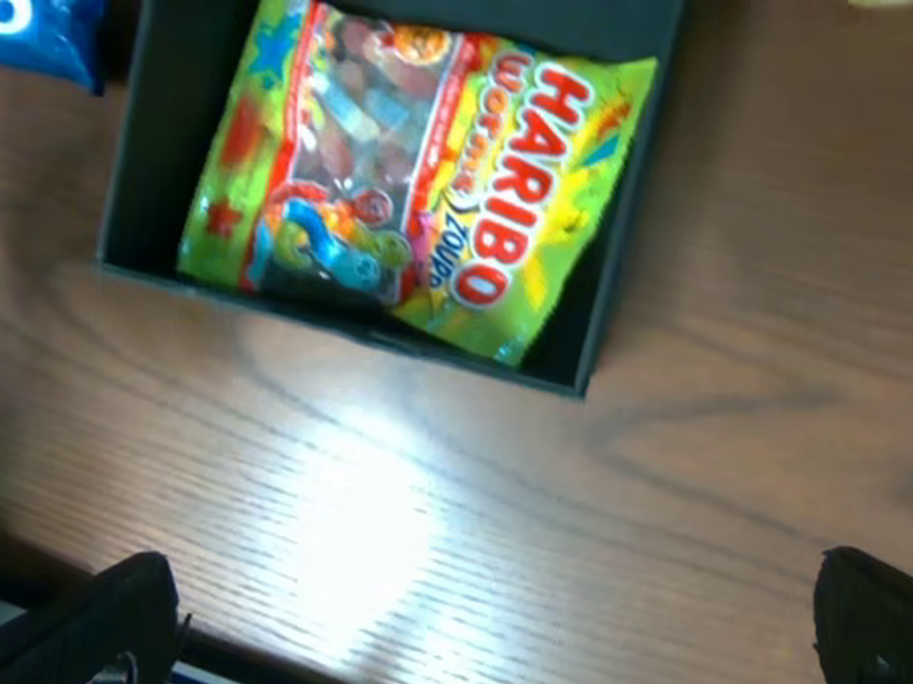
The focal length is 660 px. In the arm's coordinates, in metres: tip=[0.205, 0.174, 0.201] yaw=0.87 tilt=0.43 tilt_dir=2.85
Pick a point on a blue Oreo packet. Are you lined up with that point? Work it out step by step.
Blue Oreo packet: at (27, 33)
Where the gripper would land: (570, 421)
Offset right in the image: about -0.253 m
Offset up in the image: about 0.179 m
Image right, in the arm's axes = (cos(yaw), sin(yaw)) = (cos(0.87), sin(0.87)) = (0.645, 0.764)
Image up, in the arm's axes = (-sin(yaw), cos(yaw)) = (-0.764, 0.645)
Move = offset right * image right + offset up * image up = -0.253 * (0.645, 0.764) + 0.179 * (-0.764, 0.645) = (-0.300, -0.078) m
New position = tip + move = (0.205, 0.174) + (-0.300, -0.078) = (-0.095, 0.096) m
Length of the move = sqrt((-0.300)^2 + (-0.078)^2) = 0.310 m
Lined up (within 0.02 m)? 0.310 >= 0.02, so no
